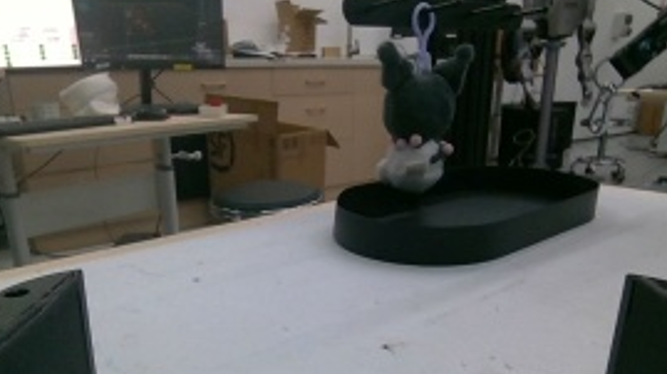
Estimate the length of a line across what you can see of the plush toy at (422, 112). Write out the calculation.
Real size ≈ 11.1 cm
Edges: (420, 192), (424, 70)
Size in pixels = √((424 - 420)² + (192 - 70)²) = 122 px
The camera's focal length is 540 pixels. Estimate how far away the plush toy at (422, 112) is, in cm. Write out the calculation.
Depth = focal length × real size / size in pixels = 540 × 11.1 / 122 = 49.1 cm
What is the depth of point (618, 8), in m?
4.079
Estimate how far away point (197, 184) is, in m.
2.705
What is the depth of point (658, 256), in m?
0.406
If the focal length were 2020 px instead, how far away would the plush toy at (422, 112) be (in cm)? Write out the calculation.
Depth = focal length × real size / size in pixels = 2020 × 11.1 / 122 = 183.8 cm
